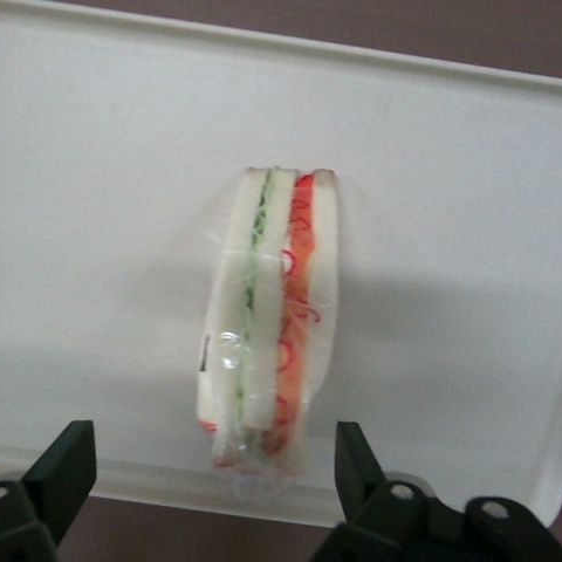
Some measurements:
Input: What is the two-direction offset between the gripper axis and the tray near (49, 234)?
Output: 3.9 inches to the left and 2.6 inches up
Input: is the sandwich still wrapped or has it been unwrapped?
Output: still wrapped
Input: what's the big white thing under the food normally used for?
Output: holding or carrying things
Input: How far is the tray near (49, 234) in front of your fingers, counting only the direction they point?
Output: 3.9 inches
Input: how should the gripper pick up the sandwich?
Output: grip it gently across its sides so the soft bread doesn't get squashed.
